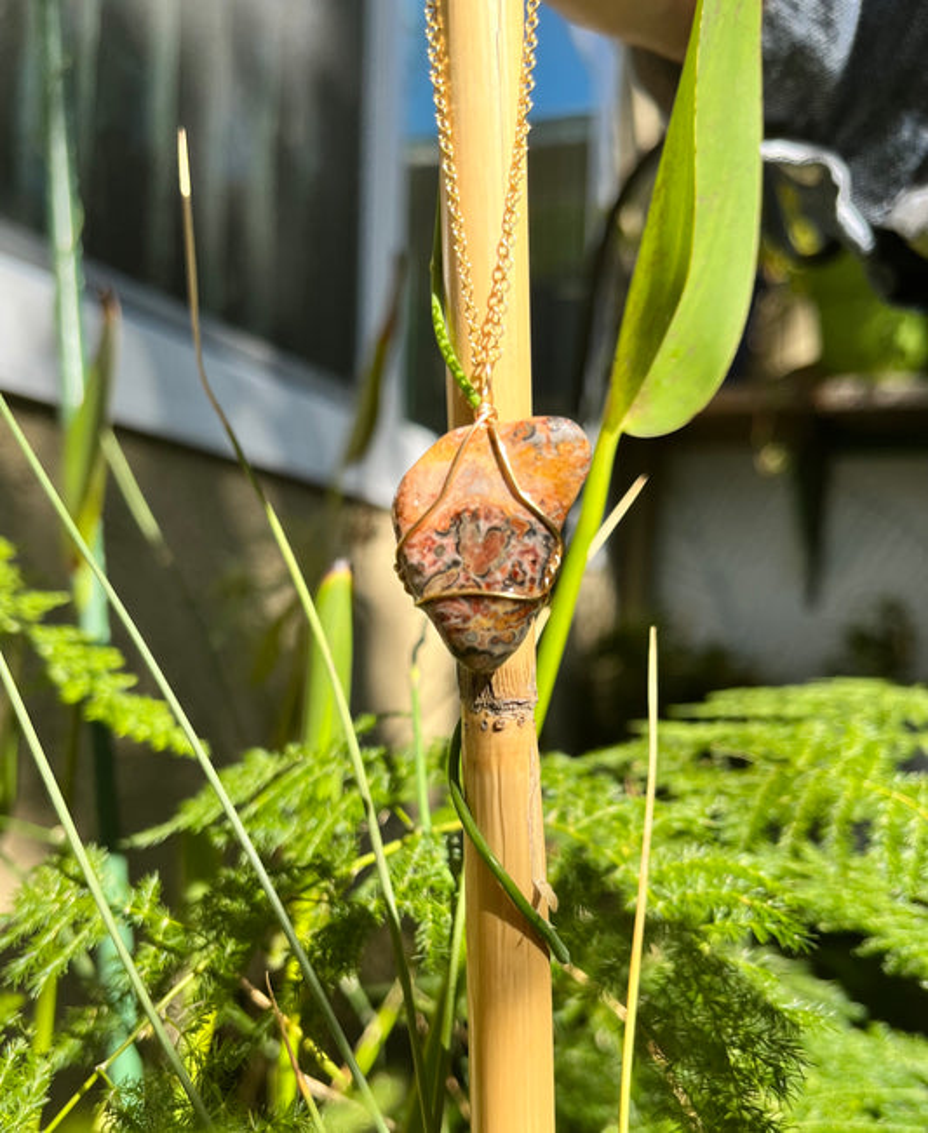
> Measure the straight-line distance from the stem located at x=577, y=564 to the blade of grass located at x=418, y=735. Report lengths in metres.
0.07 metres
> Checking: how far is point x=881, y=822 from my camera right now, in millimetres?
310 millimetres
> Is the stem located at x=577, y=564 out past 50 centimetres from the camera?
No
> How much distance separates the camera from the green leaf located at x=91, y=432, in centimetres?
33 centimetres
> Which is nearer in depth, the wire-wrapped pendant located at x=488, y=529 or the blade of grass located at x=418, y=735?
The wire-wrapped pendant
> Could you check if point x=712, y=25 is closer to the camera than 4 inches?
No
